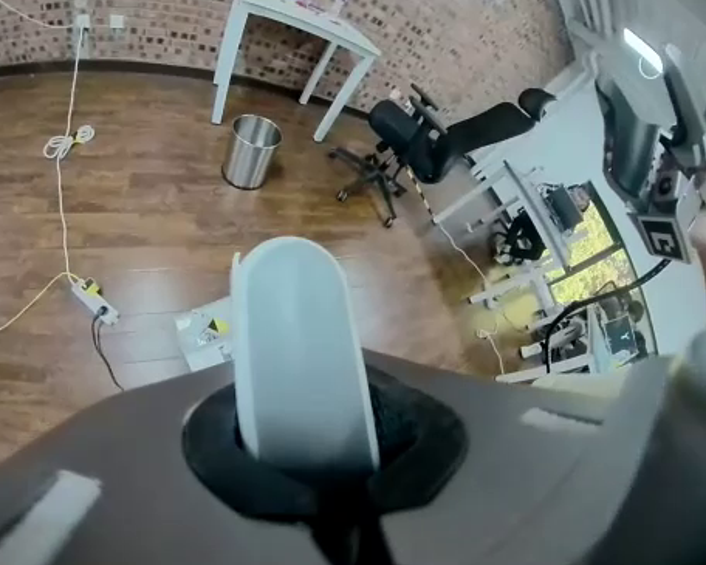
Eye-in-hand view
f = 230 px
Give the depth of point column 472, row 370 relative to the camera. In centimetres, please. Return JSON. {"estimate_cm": 154}
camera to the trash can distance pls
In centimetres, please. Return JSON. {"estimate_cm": 81}
